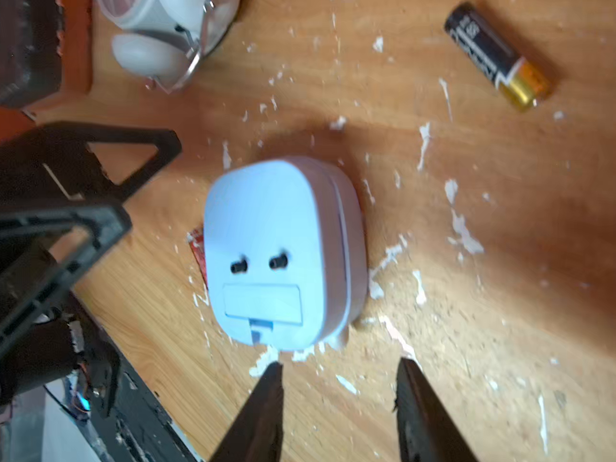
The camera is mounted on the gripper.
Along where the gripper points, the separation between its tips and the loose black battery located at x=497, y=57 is 7 centimetres.
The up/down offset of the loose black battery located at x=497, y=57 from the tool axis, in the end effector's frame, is 8 centimetres up.
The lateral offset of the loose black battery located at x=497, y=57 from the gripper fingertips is 6 centimetres to the right.
